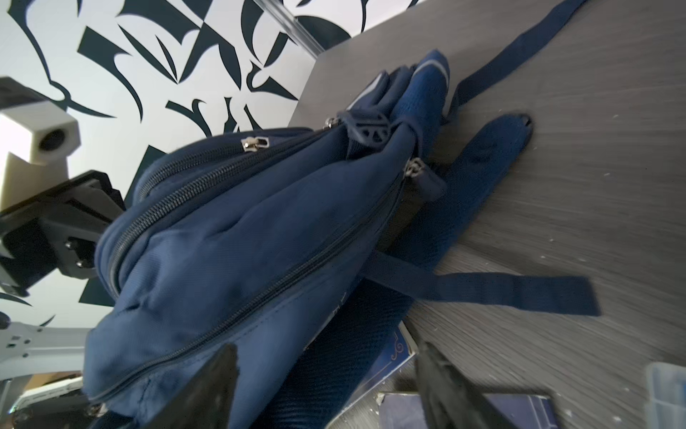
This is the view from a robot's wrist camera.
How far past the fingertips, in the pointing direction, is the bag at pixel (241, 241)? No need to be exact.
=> 6 cm
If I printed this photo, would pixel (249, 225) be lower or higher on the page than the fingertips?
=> higher
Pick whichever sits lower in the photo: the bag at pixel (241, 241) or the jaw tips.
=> the jaw tips
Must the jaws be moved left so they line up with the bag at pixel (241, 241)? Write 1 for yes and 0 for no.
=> 1
